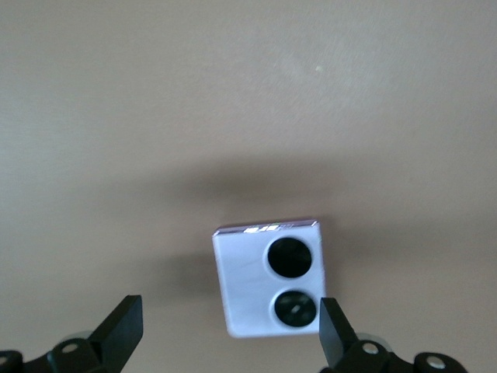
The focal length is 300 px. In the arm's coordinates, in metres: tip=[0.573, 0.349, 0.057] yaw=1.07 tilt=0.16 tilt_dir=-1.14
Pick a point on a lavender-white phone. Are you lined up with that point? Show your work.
Lavender-white phone: at (269, 277)
Going straight down, the gripper lands at: (242, 264)
Error right in the image ≈ 0.018 m
Error up in the image ≈ -0.010 m
Image right, in the arm's axes = (cos(yaw), sin(yaw)) = (cos(1.07), sin(1.07)) = (0.480, 0.877)
Image up, in the arm's axes = (-sin(yaw), cos(yaw)) = (-0.877, 0.480)
Move = error right · image right + error up · image up = 0.018 · (0.480, 0.877) + (-0.010) · (-0.877, 0.480) = (0.017, 0.011) m
New position = tip + move = (0.573, 0.349) + (0.017, 0.011) = (0.590, 0.360) m
Length of the move = √(0.017² + 0.011²) = 0.02025 m
Lined up (within 0.02 m)? 0.02025 ≥ 0.02, so no
